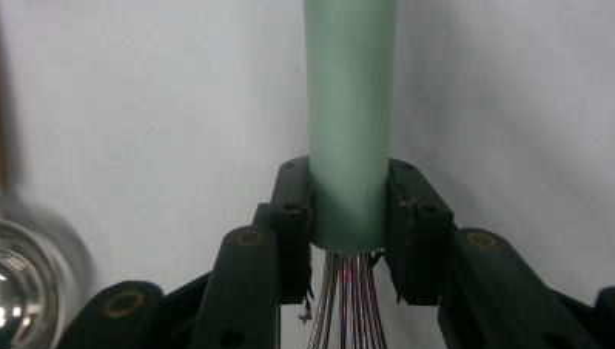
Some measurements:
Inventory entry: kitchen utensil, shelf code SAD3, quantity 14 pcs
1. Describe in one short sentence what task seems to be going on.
A gripper is holding a whisk by its pale green handle.
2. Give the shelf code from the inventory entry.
SAD3
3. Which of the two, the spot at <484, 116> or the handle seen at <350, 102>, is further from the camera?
the spot at <484, 116>
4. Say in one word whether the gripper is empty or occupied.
Occupied
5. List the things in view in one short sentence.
There is a whisk with a pale green handle, black gripper fingers, part of a shiny metal round object, and a white surface.
